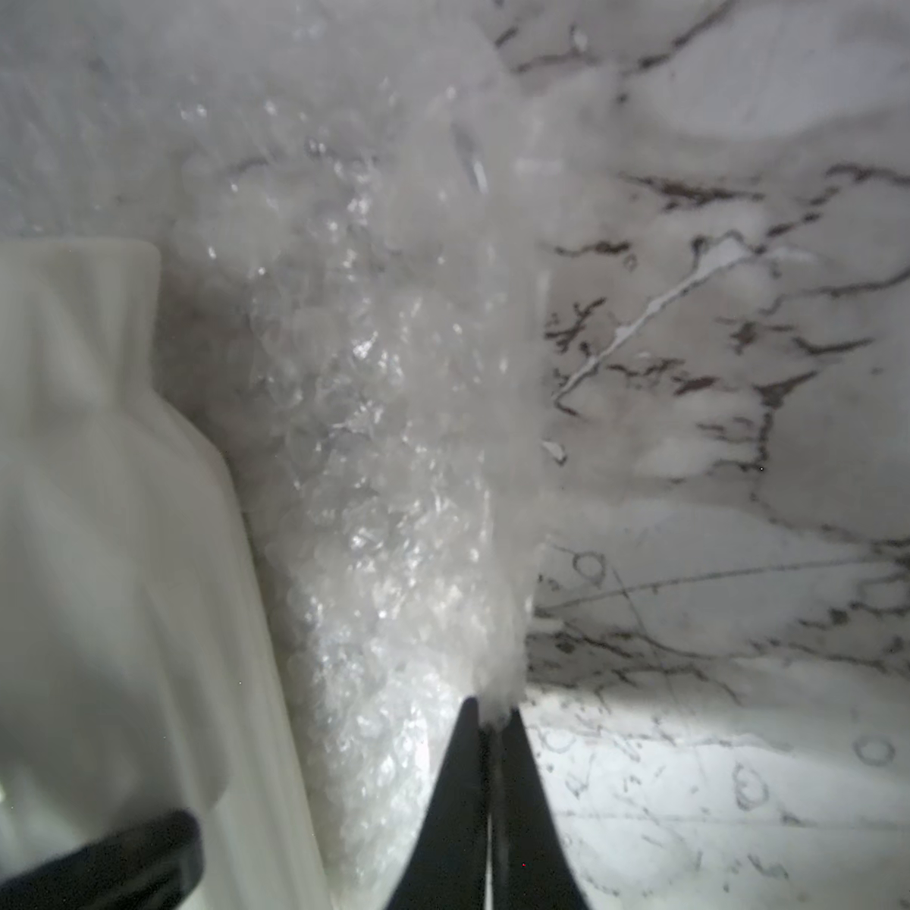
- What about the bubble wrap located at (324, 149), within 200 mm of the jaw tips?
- Yes.
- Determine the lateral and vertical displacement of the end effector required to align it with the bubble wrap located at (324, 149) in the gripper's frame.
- 27 mm left, 90 mm up.
